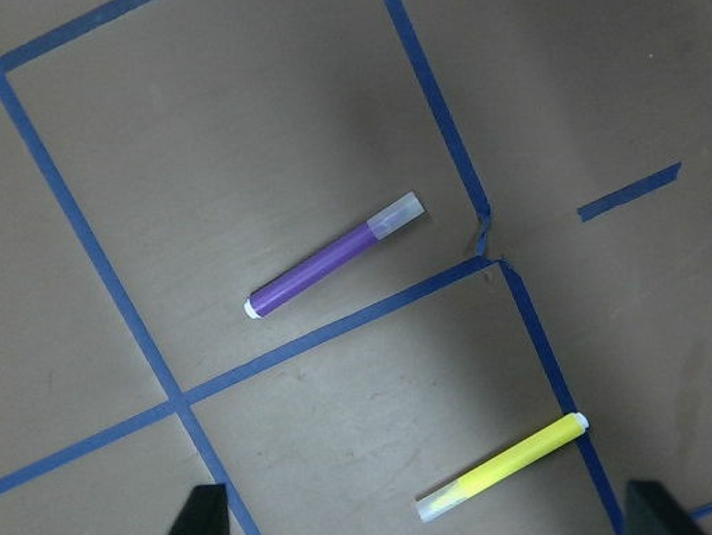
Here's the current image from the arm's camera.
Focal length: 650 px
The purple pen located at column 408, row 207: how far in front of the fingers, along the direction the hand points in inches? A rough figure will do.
10in

